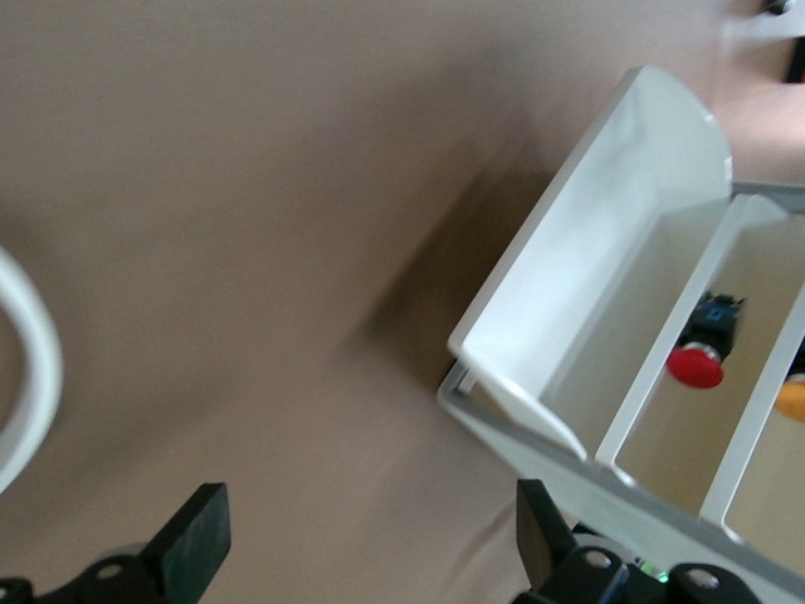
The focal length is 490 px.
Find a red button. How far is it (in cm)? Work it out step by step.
Position in the image: (692, 365)
Opposite edges: (687, 383), (704, 351)
Apparent size = √((704 - 687)² + (383 - 351)²) = 36 px
Actual size ≈ 2.7 cm
Depth = focal length × actual size / apparent size = 490 × 2.7 / 36 = 36.8 cm
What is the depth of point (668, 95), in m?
0.357
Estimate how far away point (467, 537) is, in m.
0.555
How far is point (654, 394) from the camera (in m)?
0.351
